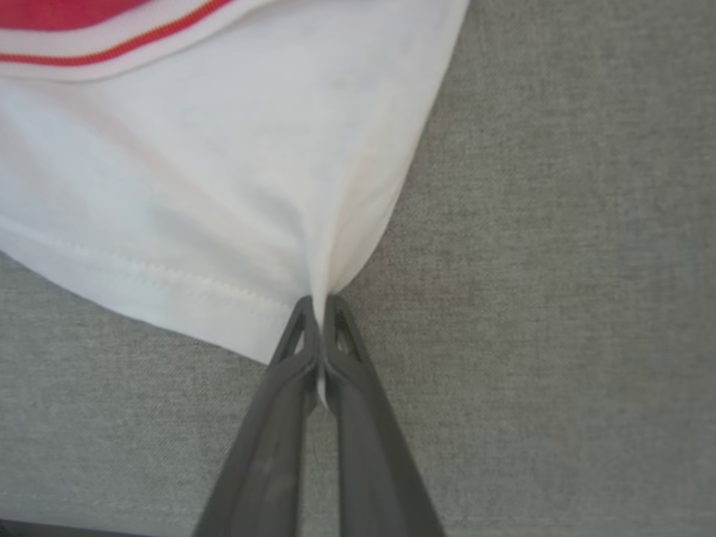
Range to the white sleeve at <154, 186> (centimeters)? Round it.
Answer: Somewhere near 9 centimeters.
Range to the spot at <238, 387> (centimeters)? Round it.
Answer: Somewhere near 10 centimeters.
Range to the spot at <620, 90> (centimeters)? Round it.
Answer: Somewhere near 9 centimeters.
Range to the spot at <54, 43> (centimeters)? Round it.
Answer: Somewhere near 9 centimeters.
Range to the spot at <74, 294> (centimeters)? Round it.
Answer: Somewhere near 10 centimeters.
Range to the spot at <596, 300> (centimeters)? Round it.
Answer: Somewhere near 9 centimeters.
